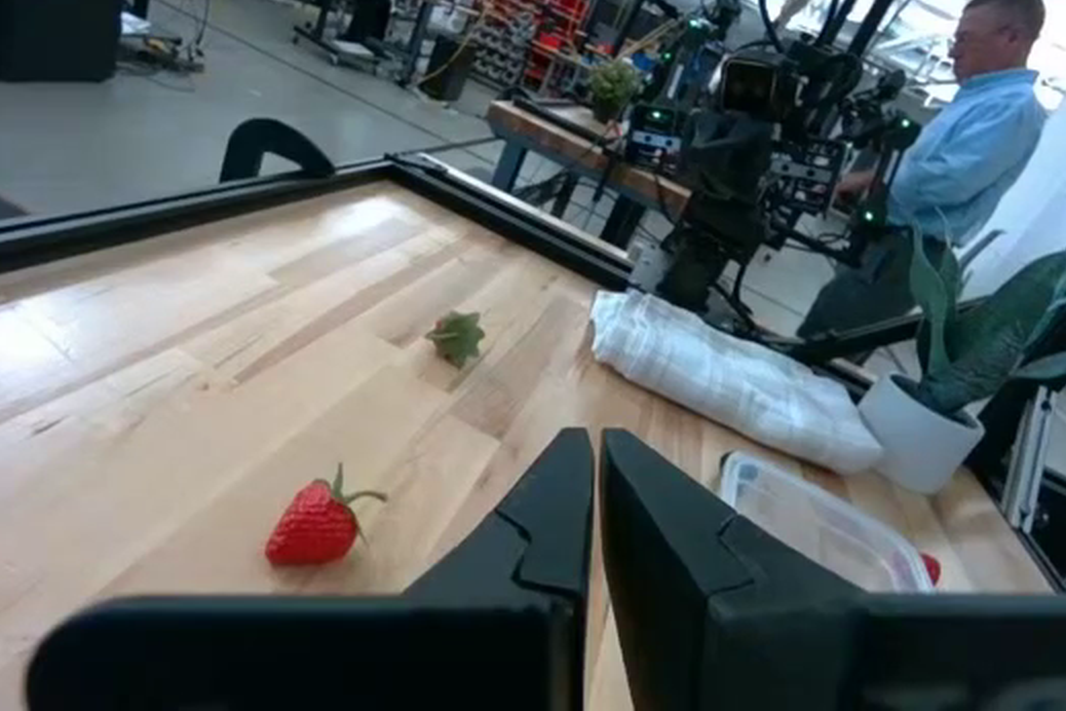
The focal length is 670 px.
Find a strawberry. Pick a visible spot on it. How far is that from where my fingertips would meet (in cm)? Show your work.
Where the fingertips would meet: pixel (607, 464), depth ≈ 11.0 cm
Strawberry: pixel (315, 535), depth ≈ 27.1 cm
Forward = object depth - fingertip depth = 27.1 - 11.0 = 16.1 cm
Right of the fingertips ≈ -10.4 cm
Down from the fingertips ≈ 5.8 cm
Total distance = √(forward² + right² + down²) = √(16.1² + (-10.4)² + 5.8²) = 20.0 cm
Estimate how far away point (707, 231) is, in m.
0.718
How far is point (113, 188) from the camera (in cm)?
230.6
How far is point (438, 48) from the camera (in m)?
4.840
